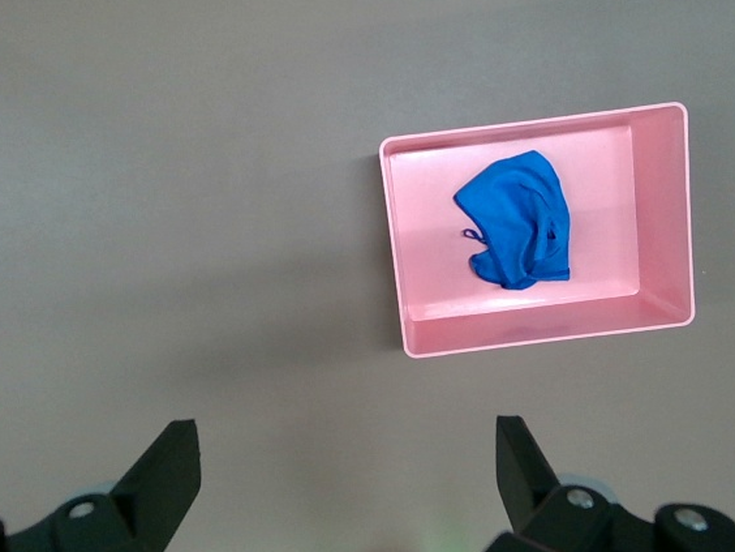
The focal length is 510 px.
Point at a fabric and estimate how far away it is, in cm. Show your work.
Position in the image: (518, 221)
Opposite edges: (500, 161), (531, 286)
Span in the image = sqrt((531 - 500)^2 + (286 - 161)^2) = 129 px
Physical span ≈ 15.9 cm
Depth = focal length * physical span / span in the image = 510 * 15.9 / 129 = 62.9 cm
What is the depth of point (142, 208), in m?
0.633
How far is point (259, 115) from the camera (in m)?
0.612
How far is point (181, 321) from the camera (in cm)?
65.6
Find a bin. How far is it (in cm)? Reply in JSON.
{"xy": [534, 326], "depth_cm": 59.5}
